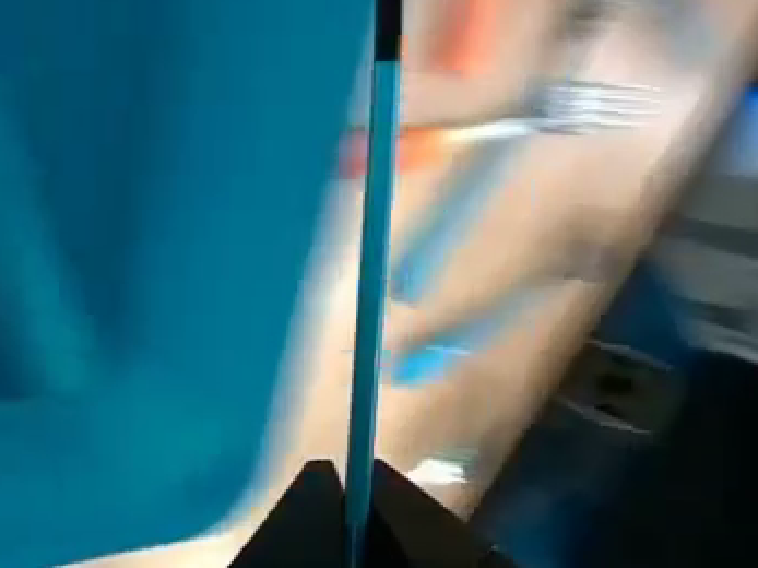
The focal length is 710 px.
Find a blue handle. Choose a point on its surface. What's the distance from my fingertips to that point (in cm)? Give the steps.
Where the fingertips would meet: pixel (340, 490), depth: about 11.0 cm
Blue handle: pixel (455, 215), depth: about 30.0 cm
Ahead = object depth - fingertip depth = 30.0 - 11.0 = 19.0 cm
Right of the fingertips: about 6.6 cm
Down from the fingertips: about -8.3 cm
Total distance = sqrt(ahead^2 + right^2 + down^2) = sqrt(19.0^2 + 6.6^2 + (-8.3)^2) = 21.8 cm
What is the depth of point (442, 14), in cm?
25.0
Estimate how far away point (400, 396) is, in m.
0.325
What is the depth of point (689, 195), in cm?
44.8
